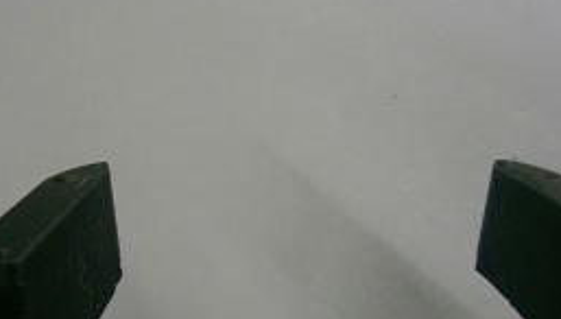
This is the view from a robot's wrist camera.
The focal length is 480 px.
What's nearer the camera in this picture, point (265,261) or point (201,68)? Point (265,261) is the nearer one.
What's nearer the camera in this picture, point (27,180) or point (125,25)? Point (27,180) is the nearer one.
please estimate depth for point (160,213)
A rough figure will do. Its depth is about 7 inches.
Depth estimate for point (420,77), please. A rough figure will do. Roughly 7 inches.
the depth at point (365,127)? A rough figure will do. Its depth is about 7 inches.
